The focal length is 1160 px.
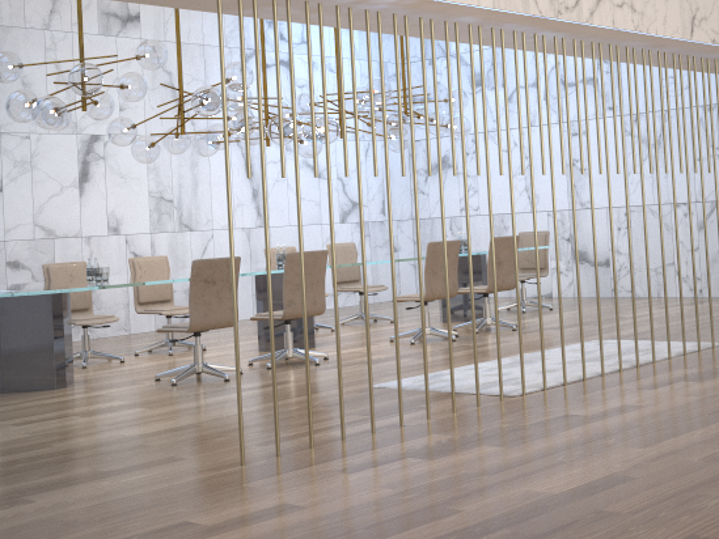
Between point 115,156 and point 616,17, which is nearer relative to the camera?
point 616,17

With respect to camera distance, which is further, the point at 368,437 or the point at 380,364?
the point at 380,364

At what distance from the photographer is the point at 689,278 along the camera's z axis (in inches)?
596

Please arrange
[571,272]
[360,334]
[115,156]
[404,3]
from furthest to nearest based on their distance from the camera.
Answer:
[571,272] > [115,156] > [360,334] > [404,3]

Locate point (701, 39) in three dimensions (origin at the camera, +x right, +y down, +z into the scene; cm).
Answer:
(273, -183, 906)

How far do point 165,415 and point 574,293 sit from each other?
9.61 meters

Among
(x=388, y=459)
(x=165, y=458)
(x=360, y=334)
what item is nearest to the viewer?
(x=388, y=459)

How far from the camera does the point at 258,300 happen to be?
11664 millimetres

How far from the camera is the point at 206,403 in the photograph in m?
8.32

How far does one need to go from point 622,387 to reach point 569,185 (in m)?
8.87

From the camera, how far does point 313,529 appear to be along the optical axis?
468 centimetres

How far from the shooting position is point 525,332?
39.0 feet

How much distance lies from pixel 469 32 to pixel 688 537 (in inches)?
161

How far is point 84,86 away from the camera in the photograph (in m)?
9.52

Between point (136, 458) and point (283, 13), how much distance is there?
8.96 ft

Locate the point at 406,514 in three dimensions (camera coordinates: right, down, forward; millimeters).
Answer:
(194, 993, 4805)

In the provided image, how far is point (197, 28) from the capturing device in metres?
15.5

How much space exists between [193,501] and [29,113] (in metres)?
5.40

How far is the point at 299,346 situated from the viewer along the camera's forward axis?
11641mm

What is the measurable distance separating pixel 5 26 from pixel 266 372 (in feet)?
20.1

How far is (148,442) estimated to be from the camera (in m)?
6.88

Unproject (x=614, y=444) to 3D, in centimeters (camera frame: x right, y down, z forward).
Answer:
(130, 89, 595)
